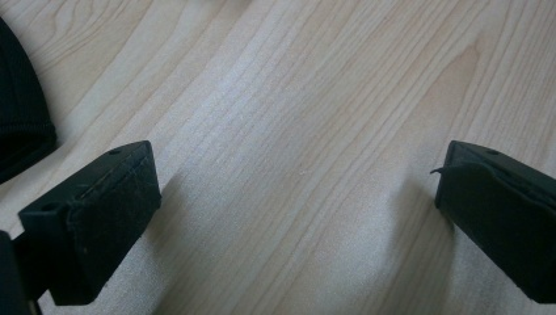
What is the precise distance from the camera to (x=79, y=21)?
0.13 m

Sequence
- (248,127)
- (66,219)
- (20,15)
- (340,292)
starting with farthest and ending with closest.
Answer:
(20,15) > (248,127) > (340,292) > (66,219)

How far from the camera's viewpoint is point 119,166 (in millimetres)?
69

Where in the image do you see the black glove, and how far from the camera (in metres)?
(20,131), 0.090 metres

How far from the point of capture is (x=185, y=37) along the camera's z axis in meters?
0.12

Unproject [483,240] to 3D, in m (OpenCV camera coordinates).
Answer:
(0.052, 0.021, 0.072)

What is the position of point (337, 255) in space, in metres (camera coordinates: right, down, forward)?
(0.019, 0.031, 0.091)

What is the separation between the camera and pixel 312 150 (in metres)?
0.10

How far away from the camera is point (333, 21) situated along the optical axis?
0.13 metres

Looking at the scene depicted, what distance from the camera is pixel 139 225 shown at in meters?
0.07

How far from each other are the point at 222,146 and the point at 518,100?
0.12m

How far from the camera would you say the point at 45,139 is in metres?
0.10

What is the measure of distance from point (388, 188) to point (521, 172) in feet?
0.13

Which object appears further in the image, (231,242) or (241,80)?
(241,80)

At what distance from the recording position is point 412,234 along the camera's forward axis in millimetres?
93

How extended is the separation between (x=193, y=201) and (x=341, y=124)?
6.1cm

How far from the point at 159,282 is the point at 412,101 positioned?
4.37 inches

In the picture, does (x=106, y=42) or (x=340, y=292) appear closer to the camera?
(x=340, y=292)
